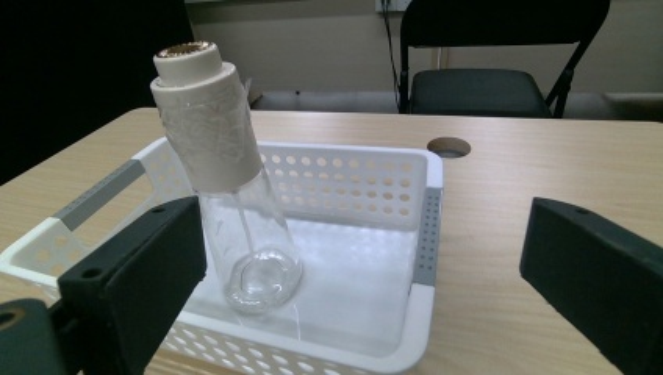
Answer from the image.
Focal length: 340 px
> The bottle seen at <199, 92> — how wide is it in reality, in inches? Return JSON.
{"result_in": 1.5}
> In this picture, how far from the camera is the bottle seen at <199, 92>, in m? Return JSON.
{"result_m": 0.161}
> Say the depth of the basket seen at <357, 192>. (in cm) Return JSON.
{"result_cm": 29.7}
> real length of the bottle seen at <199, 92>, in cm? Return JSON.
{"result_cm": 17.7}
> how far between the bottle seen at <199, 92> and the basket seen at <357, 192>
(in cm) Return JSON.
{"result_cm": 16.8}
